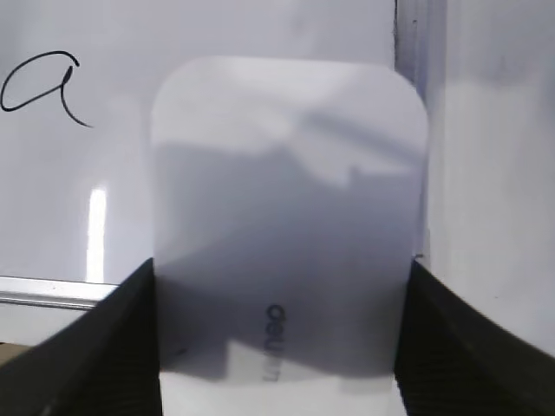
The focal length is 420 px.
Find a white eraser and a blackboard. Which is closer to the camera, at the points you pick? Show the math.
White eraser: at (286, 199), depth ≈ 9.9 cm
Blackboard: at (86, 173), depth ≈ 29.2 cm
Compare the depths: 9.9 < 29.2
Closer: white eraser
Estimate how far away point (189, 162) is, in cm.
9.8
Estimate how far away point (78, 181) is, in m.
0.293
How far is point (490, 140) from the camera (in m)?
0.250
